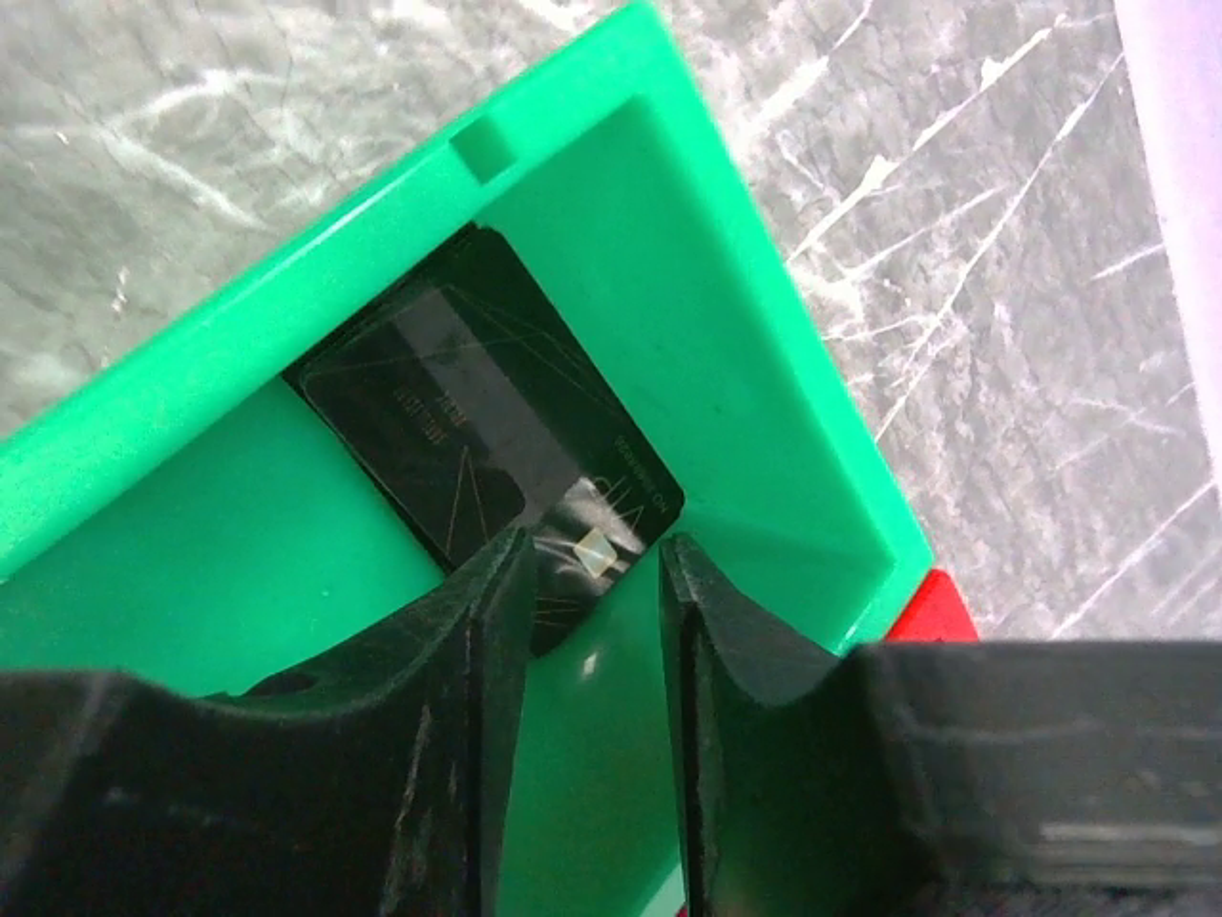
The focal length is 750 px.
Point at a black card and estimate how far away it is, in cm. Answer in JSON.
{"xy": [487, 449], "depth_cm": 16.9}
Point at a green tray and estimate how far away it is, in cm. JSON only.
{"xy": [764, 383], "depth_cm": 13.5}
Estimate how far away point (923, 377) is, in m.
0.270
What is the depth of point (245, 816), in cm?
4.6
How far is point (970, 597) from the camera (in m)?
0.302
